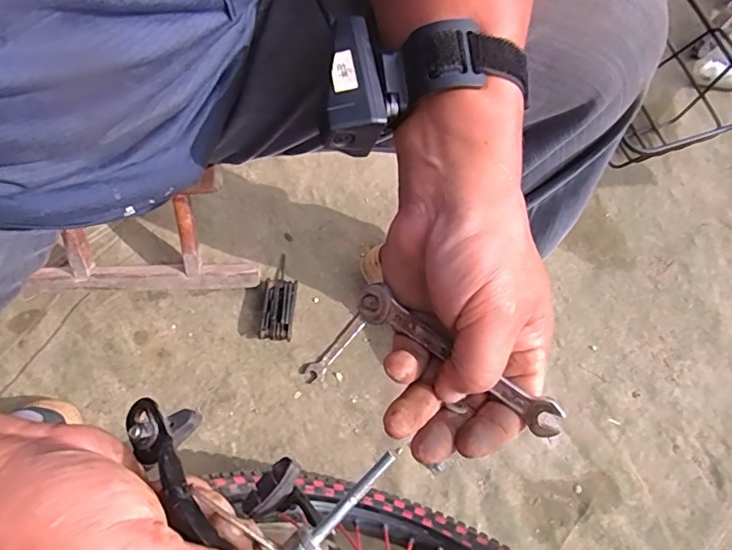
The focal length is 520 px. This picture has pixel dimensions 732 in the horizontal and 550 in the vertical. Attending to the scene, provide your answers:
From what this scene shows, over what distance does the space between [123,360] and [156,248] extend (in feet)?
0.536

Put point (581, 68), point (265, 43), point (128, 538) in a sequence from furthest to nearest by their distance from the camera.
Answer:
point (265, 43) > point (581, 68) > point (128, 538)

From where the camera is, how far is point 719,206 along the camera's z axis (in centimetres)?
83.3

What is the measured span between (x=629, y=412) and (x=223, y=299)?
0.589 metres

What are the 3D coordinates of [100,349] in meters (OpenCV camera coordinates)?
(-0.357, 0.100, 0.694)

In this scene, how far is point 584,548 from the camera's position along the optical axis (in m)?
0.666

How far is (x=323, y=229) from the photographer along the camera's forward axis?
78.2 centimetres

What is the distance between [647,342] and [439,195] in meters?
0.637

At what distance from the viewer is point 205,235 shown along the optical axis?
0.757 m

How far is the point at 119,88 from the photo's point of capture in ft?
0.798

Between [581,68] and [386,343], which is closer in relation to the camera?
[581,68]

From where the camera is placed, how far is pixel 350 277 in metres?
0.765

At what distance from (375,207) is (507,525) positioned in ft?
1.575

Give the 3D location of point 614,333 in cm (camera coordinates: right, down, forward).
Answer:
(35.8, 8.5, 74.6)

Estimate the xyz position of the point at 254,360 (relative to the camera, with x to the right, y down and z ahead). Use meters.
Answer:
(-0.153, 0.117, 0.710)

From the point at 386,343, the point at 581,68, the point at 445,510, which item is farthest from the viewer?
the point at 386,343

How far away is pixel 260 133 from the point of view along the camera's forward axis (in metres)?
0.399

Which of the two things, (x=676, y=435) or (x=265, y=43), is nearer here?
(x=265, y=43)

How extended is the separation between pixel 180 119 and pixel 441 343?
7.69 inches

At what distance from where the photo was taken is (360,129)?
0.263 metres

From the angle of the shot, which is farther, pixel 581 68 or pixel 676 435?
pixel 676 435

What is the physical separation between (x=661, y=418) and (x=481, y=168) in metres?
0.640

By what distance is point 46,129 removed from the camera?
9.16 inches
